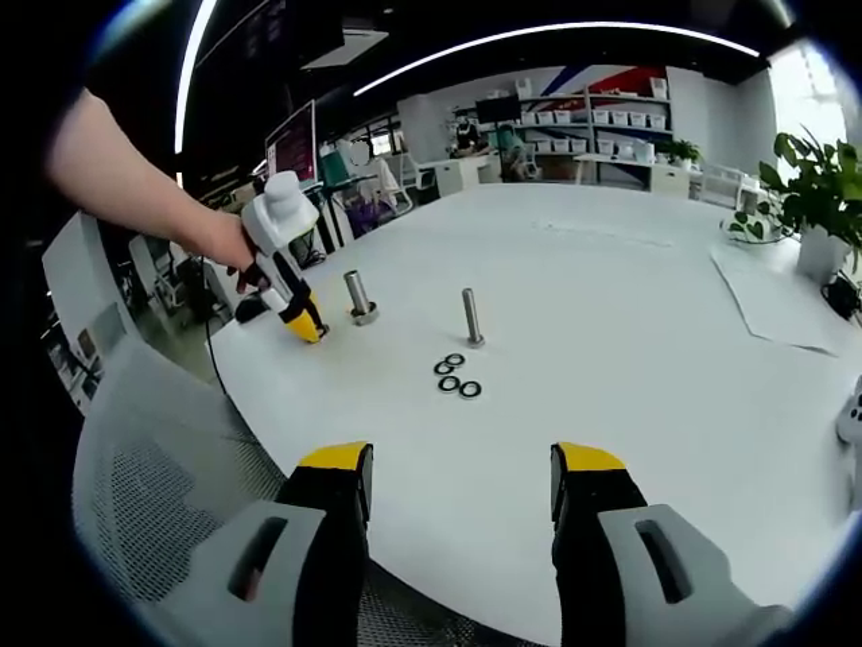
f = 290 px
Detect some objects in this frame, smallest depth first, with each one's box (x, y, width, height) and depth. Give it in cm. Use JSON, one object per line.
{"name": "silver metal bolt", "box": [462, 288, 23, 60], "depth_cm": 28.0}
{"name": "white desk", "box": [214, 183, 648, 461], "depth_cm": 30.2}
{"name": "silver metal bolt", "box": [343, 270, 35, 56], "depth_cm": 35.0}
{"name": "black monitor", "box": [475, 96, 46, 28], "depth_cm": 309.2}
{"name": "white storage bin", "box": [593, 109, 16, 15], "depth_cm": 342.4}

